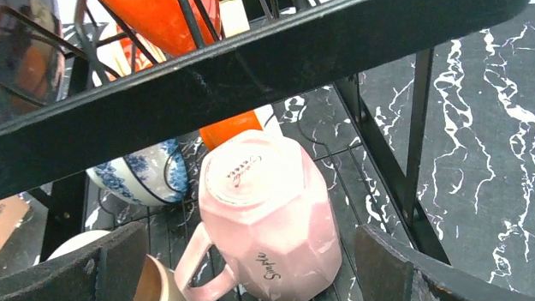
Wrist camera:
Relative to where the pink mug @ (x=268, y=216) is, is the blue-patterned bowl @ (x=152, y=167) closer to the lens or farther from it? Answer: farther
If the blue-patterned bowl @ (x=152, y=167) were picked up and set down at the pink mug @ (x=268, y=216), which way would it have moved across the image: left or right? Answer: right
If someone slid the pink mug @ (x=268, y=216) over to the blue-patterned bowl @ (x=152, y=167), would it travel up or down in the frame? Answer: up
